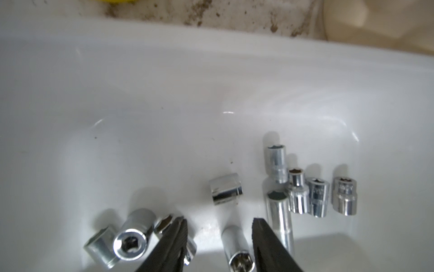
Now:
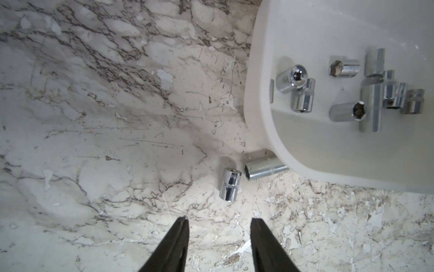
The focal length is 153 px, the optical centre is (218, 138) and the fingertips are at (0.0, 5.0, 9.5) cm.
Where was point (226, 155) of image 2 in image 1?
out of view
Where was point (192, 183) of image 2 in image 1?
out of view
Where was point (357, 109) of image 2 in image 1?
[241, 259]
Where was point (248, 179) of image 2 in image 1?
out of view
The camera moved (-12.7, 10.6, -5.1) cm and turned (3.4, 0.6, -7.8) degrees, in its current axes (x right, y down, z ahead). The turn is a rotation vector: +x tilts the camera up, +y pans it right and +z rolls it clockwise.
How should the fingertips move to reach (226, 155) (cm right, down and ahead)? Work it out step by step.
Same point in image 1: out of view, so can't triangulate
Depth ≈ 15.1 cm
Right of the camera ≈ 0.7 cm
Down from the camera ≈ 1.5 cm
Offset = (right, down, depth) - fingertips = (0.7, 1.5, 15.1) - (0.0, 5.0, 9.5) = (0.7, -3.5, 5.6) cm
Between the fingers? no
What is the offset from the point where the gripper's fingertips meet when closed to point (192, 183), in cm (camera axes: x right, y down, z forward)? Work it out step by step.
Same point in image 1: out of view, so can't triangulate
Depth ≈ 14.7 cm
Right of the camera ≈ -2.6 cm
Down from the camera ≈ 4.1 cm
Offset = (right, down, depth) - fingertips = (-2.6, 4.1, 14.7) - (0.0, 5.0, 9.5) = (-2.6, -0.9, 5.2) cm
Between the fingers? no
